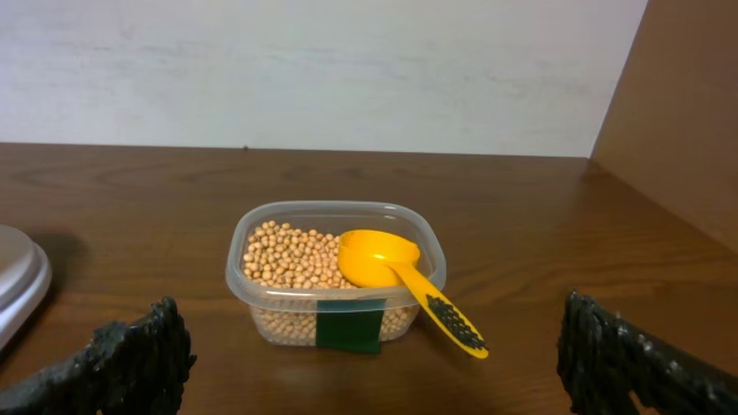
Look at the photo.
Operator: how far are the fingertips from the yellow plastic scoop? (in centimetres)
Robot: 19.4 centimetres
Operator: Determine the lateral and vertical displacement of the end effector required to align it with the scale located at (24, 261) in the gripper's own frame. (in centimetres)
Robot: 26.6 centimetres to the left, then 8.8 centimetres down
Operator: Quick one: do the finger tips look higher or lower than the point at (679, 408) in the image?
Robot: higher
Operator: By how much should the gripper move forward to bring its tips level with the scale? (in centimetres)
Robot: 17.1 centimetres
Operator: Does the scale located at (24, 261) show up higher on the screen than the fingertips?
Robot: yes
